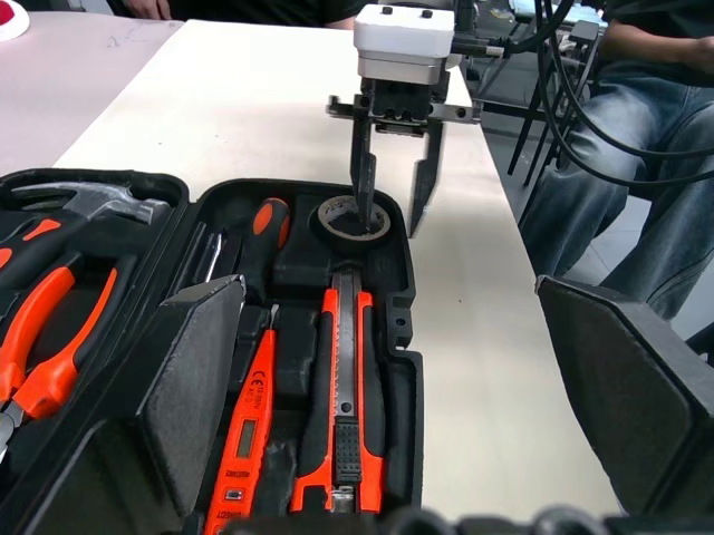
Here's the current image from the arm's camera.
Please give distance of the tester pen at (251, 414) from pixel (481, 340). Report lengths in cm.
13.8 centimeters

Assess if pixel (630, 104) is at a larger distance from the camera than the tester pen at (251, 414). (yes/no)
yes

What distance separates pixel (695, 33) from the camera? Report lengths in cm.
87.9 centimeters

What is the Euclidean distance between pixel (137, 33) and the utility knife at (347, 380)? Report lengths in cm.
59.1 centimeters

